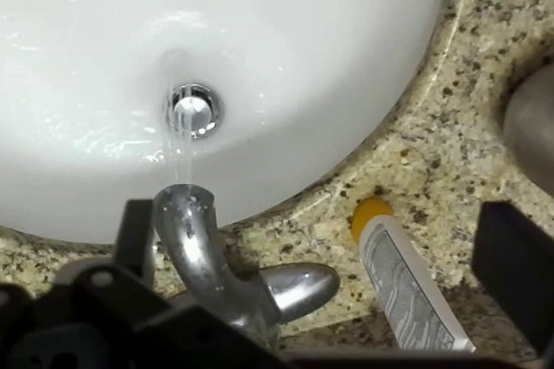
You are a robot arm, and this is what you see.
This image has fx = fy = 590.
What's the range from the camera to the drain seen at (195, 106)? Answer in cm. roughly 41.3 cm
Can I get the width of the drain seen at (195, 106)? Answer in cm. roughly 4.0 cm
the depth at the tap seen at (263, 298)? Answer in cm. roughly 42.6 cm
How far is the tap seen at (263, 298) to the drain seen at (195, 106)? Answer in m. roughly 0.146 m
